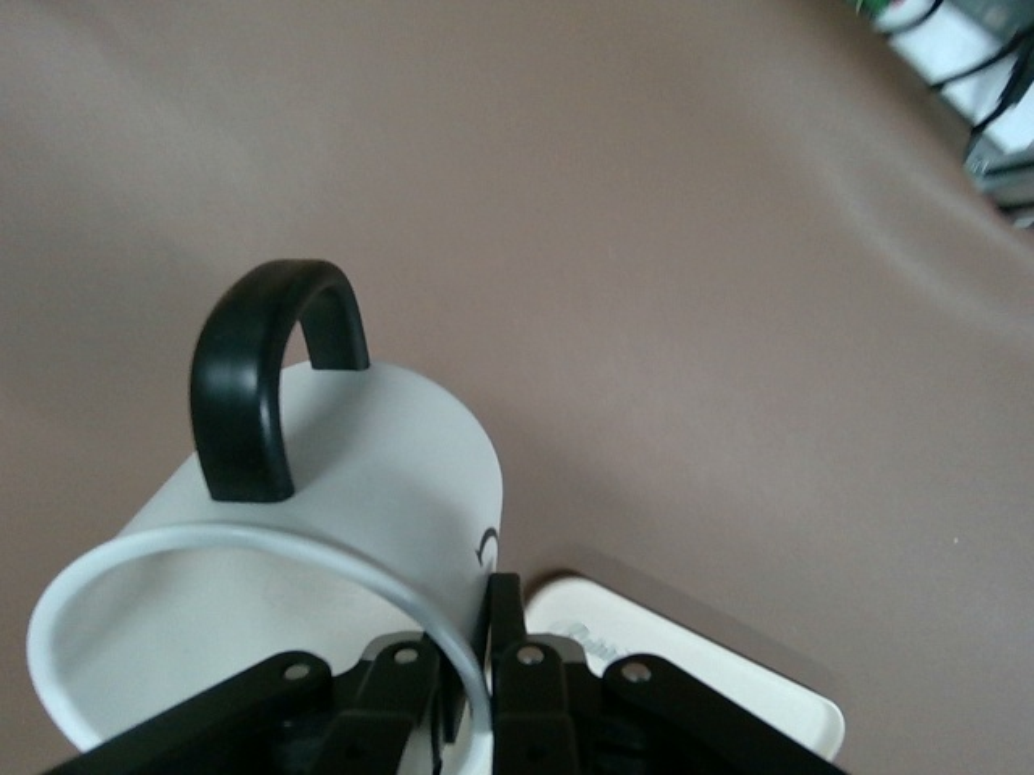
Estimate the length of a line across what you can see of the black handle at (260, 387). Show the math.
Physical size ~ 5.1 cm
Opposite edges: (206, 481), (333, 265)
Size in the image = sqrt((333 - 206)**2 + (481 - 265)**2) = 251 px
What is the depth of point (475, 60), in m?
0.39
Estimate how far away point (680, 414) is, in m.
0.46
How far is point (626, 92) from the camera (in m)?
0.41
